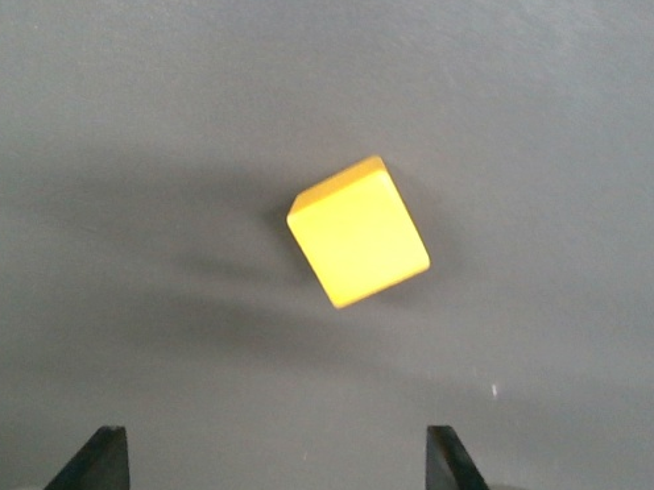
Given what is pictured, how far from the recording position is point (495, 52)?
0.836 feet

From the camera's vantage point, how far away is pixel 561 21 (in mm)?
251

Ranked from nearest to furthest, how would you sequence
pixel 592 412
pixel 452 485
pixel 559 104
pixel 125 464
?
pixel 452 485, pixel 125 464, pixel 559 104, pixel 592 412

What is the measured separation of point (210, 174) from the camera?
273 mm

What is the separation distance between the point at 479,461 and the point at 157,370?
0.685 feet

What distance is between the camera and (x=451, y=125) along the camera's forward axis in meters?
0.265

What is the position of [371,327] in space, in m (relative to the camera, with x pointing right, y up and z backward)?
(0.025, -0.048, -0.296)

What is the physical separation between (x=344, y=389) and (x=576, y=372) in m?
0.136

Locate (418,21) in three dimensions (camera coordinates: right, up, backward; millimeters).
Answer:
(44, 108, -252)

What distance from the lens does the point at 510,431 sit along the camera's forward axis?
0.313 metres

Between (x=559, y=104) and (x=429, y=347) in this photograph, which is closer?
(x=559, y=104)

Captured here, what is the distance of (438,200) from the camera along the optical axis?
0.275 m

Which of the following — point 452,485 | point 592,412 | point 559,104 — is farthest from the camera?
point 592,412

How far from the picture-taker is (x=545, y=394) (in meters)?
0.305

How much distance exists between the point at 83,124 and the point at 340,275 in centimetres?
16.0

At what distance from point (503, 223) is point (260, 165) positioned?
133 mm

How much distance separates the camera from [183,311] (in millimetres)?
295

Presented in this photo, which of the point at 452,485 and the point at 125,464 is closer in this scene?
the point at 452,485

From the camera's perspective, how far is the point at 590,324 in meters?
0.292

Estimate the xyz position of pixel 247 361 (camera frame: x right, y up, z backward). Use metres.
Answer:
(-0.048, -0.071, -0.304)

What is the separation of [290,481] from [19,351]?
0.630ft

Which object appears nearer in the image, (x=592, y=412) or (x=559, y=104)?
(x=559, y=104)

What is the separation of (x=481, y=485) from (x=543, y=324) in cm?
19.8
